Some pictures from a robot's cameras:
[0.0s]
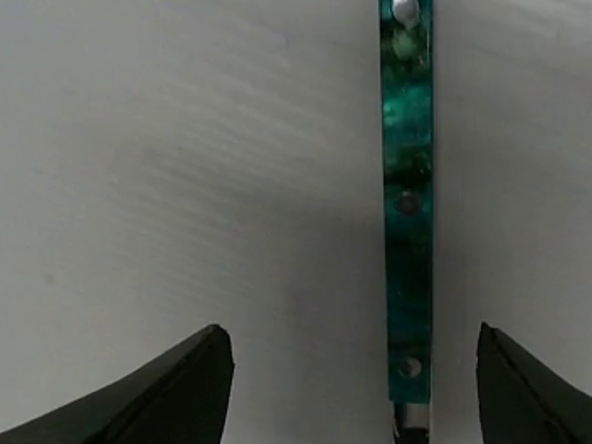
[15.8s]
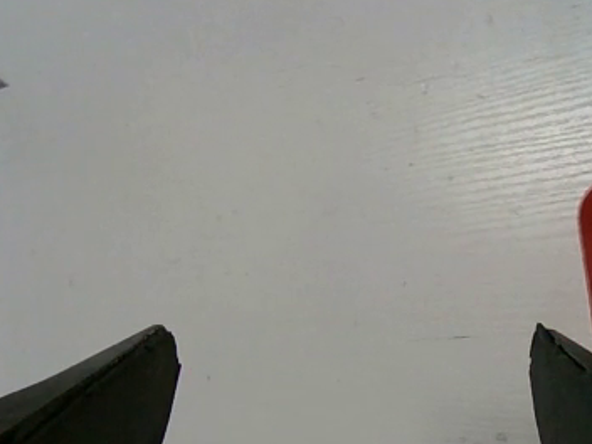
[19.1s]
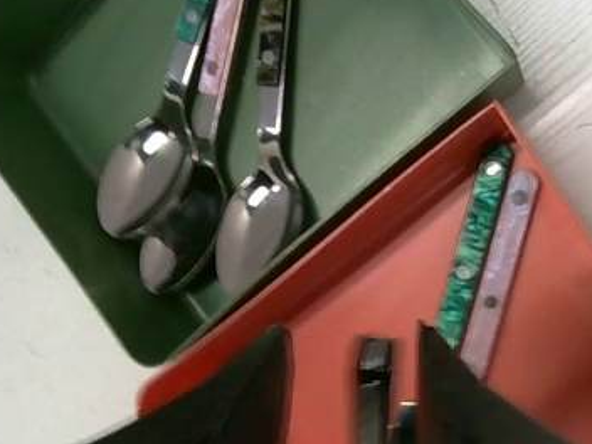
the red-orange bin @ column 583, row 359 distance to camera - 268 millimeters.
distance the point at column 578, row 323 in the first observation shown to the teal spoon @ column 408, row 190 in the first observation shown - 63 millimeters.
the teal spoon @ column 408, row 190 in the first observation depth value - 165 millimeters.
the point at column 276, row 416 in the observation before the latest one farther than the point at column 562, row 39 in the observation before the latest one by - 84 millimeters.
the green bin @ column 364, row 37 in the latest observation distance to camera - 300 millimeters.
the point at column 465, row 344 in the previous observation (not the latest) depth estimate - 321 millimeters.
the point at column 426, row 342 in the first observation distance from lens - 179 millimeters.
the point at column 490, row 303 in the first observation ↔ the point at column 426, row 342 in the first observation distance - 21 millimeters.
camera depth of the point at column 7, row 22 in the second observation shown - 553 millimeters.
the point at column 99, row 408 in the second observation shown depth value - 111 millimeters.
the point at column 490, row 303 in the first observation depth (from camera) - 179 millimeters.
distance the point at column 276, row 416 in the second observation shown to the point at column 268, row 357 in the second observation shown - 35 millimeters.
